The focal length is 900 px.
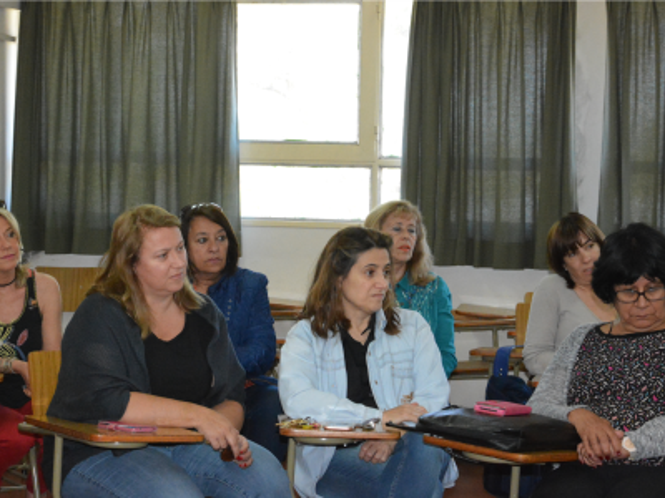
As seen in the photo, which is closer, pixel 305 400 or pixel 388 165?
pixel 305 400

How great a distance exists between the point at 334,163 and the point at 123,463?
11.2 ft

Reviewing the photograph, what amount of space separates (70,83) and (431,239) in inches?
93.8

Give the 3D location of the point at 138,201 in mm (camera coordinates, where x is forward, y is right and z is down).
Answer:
(5429, -1179, -289)

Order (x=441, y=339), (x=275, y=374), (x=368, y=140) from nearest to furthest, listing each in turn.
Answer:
(x=441, y=339)
(x=275, y=374)
(x=368, y=140)

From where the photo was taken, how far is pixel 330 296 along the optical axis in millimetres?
3018

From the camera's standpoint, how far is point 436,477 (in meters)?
2.79

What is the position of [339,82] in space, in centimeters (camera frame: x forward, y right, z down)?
(560, 4, -103)

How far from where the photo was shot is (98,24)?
17.7 feet

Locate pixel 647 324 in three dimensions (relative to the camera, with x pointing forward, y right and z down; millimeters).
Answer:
(2781, 944, 227)

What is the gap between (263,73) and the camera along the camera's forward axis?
5.65 meters

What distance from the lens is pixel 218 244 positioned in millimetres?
3789

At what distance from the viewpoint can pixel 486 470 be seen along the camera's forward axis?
11.8ft

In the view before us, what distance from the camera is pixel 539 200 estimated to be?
5.18 meters

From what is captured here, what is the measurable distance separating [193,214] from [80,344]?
1.35m

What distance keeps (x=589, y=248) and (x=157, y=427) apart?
7.36 feet

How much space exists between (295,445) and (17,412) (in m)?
1.19

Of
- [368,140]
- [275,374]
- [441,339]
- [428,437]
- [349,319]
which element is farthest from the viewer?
[368,140]

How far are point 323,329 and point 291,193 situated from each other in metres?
2.79

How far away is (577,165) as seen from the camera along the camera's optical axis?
17.8 ft

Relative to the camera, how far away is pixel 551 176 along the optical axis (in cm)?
516

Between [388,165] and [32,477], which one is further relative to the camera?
[388,165]

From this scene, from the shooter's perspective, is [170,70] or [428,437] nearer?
[428,437]
